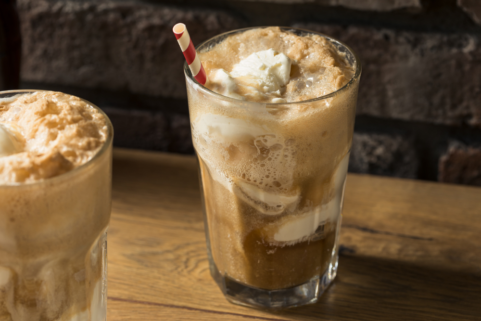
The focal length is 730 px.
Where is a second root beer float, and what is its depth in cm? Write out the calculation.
Position in the image: (272, 160)
Edge pixels: (271, 306), (274, 27)
Size in the image = sqrt((274 - 271)^2 + (306 - 27)^2) = 279 px
Real size ≈ 14.4 cm
Distance from the camera = focal length * real size / size in the image = 730 * 14.4 / 279 = 37.7 cm
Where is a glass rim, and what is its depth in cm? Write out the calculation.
Position in the image: (276, 104)
Edge pixels: (183, 70), (361, 68)
Size in the image = sqrt((361 - 183)^2 + (70 - 68)^2) = 178 px
Real size ≈ 8.9 cm
Distance from the camera = focal length * real size / size in the image = 730 * 8.9 / 178 = 36.5 cm
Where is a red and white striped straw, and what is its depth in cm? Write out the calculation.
Position in the image: (190, 53)
Edge pixels: (177, 23), (204, 84)
Size in the image = sqrt((204 - 177)^2 + (84 - 23)^2) = 67 px
Real size ≈ 3.3 cm
Distance from the camera = focal length * real size / size in the image = 730 * 3.3 / 67 = 36.0 cm
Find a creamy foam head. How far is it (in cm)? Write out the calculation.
Position in the image: (275, 66)
Edge pixels: (203, 64), (353, 69)
Size in the image = sqrt((353 - 203)^2 + (69 - 64)^2) = 150 px
Real size ≈ 7.8 cm
Distance from the camera = focal length * real size / size in the image = 730 * 7.8 / 150 = 38.0 cm
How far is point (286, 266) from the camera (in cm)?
39.3
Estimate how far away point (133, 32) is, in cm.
55.2
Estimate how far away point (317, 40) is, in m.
0.397
